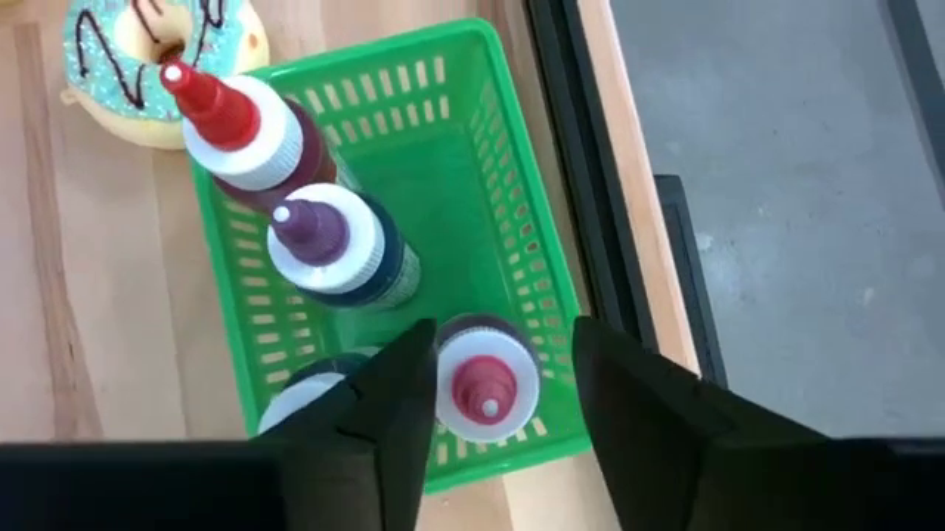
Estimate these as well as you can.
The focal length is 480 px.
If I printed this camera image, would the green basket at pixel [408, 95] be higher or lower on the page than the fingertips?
In the camera image, the green basket at pixel [408, 95] appears higher than the fingertips.

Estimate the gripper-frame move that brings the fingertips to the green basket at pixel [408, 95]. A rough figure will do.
It's 4 cm left, 5 cm up and 11 cm forward in the gripper's frame.

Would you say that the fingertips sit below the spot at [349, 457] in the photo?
No.

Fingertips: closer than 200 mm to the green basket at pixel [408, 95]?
Yes

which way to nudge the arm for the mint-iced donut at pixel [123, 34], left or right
Left, judging by the image.

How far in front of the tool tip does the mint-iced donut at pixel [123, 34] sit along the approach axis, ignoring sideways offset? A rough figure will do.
It's 12 cm.

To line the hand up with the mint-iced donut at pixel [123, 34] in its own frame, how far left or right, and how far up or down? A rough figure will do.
It's 15 cm left and 7 cm up.

